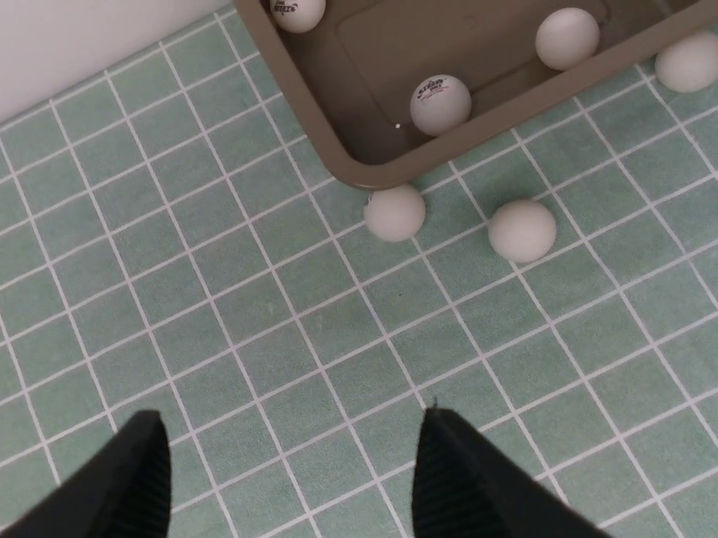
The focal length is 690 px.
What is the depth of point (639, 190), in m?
0.460
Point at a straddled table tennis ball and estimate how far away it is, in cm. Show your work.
Position in the image: (523, 224)
Edge pixels: (522, 200), (522, 262)
Size in pixels = 262 − 200 = 62 px
Physical size ≈ 3.9 cm
Distance = focal length × physical size / size in pixels = 690 × 3.9 / 62 = 43.4 cm
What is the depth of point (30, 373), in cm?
48.8
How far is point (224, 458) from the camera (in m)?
0.454
